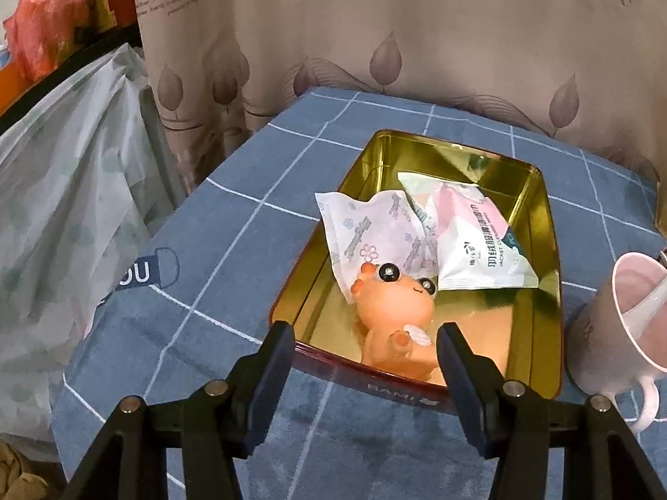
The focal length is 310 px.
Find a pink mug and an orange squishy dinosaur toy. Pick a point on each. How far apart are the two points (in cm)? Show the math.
Pink mug: at (604, 361), depth: about 14.9 cm
Orange squishy dinosaur toy: at (393, 301), depth: about 18.2 cm
Gap in the image plane: about 14.8 cm
Depth gap = 18.2 - 14.9 = 3.3 cm
Straight-line distance = sqrt(gap in the image plane^2 + depth gap^2) = sqrt(14.8^2 + 3.3^2) = 15.2 cm
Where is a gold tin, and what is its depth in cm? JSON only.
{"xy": [514, 327], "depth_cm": 21.8}
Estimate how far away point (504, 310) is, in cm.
22.8
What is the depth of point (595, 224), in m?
0.296
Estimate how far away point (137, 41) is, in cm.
43.7
